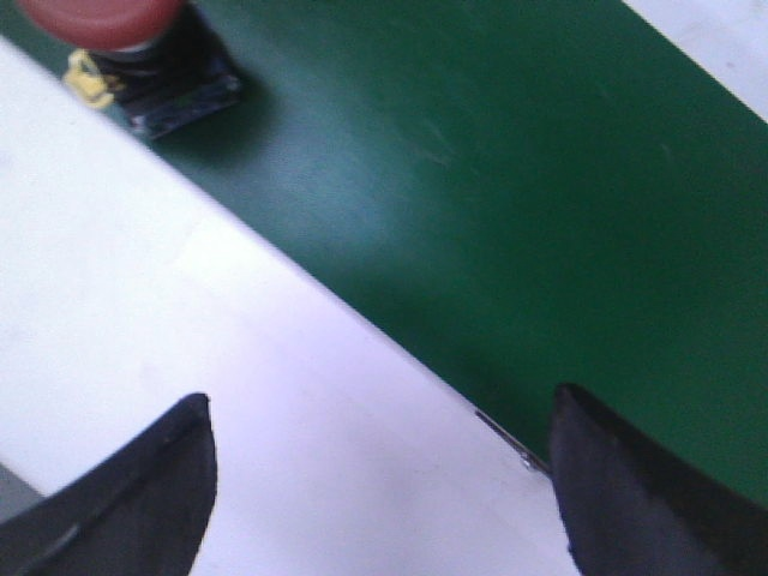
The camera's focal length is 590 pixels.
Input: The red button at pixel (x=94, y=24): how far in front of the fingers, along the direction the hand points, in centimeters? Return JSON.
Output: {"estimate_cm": 1.0}
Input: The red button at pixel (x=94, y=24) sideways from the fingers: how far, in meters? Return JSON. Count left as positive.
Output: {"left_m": 0.051}
